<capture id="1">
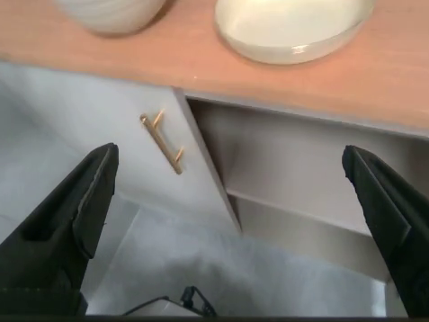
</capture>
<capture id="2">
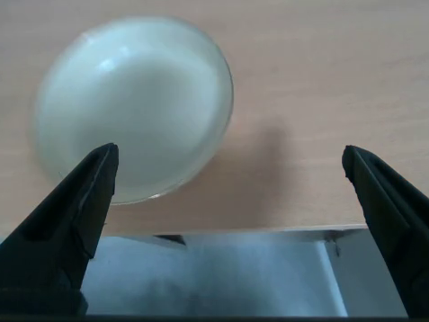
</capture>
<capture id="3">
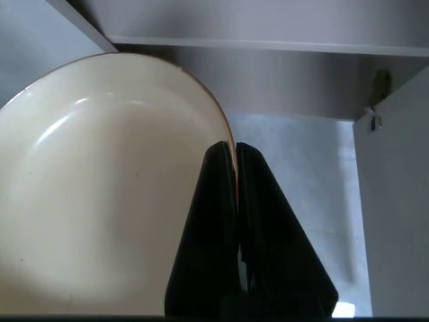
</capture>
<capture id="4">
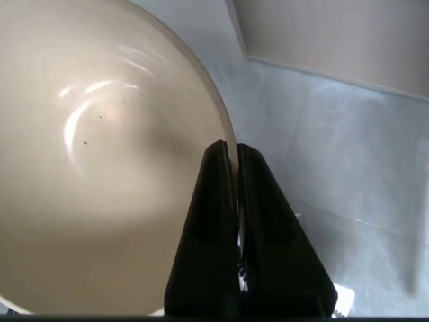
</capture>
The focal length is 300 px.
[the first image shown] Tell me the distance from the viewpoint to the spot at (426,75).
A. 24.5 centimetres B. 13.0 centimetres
A

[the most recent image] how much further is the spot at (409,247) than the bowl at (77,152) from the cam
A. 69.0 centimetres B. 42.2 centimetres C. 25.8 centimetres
B

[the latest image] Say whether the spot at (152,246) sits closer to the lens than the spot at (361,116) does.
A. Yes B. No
A

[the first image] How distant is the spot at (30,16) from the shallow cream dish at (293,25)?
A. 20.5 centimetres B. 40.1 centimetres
B

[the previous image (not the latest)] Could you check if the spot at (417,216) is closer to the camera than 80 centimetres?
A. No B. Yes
B

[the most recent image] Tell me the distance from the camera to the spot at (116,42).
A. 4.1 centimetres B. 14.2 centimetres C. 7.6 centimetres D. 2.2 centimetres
B

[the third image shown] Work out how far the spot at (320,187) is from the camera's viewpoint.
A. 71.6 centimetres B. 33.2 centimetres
A

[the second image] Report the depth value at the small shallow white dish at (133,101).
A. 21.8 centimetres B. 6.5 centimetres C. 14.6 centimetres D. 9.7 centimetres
A

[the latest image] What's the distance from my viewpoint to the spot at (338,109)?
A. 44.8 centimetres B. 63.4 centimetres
B

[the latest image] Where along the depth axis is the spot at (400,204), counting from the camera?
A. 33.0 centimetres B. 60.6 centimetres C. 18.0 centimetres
B

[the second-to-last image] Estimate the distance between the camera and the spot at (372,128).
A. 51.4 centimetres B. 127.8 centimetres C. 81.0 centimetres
A

